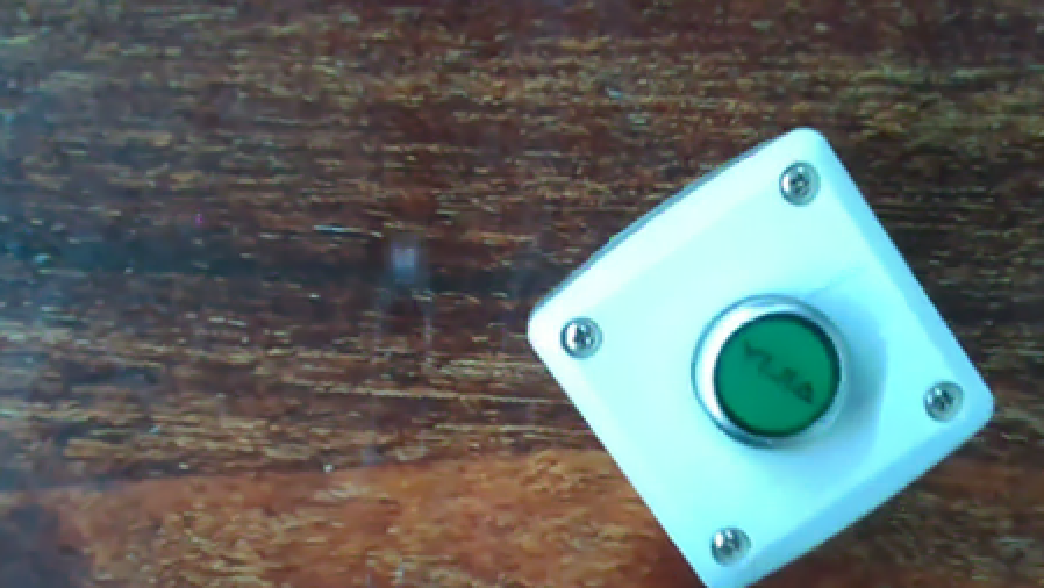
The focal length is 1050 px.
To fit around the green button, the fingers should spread 2.2 centimeters.
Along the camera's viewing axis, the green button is 19.6 centimeters out.
